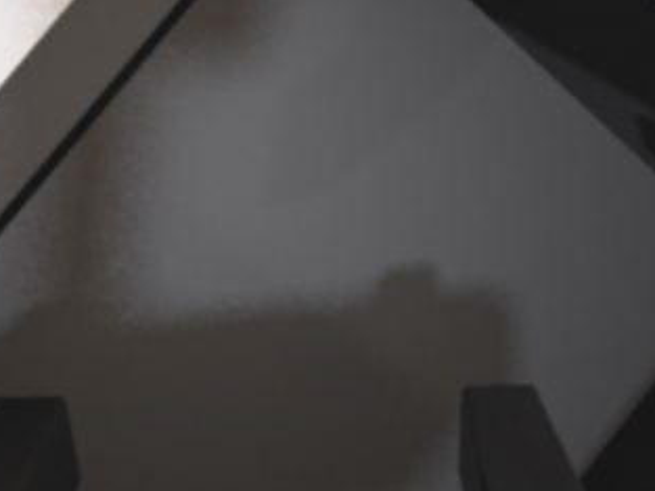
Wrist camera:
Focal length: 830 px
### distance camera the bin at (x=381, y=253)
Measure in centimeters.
14.3 centimeters

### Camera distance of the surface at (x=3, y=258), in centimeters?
13.2 centimeters

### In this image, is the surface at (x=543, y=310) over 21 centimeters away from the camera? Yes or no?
No

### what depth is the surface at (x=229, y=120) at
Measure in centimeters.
13.4 centimeters

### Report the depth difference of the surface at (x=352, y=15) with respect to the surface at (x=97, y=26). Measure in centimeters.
5.3 centimeters

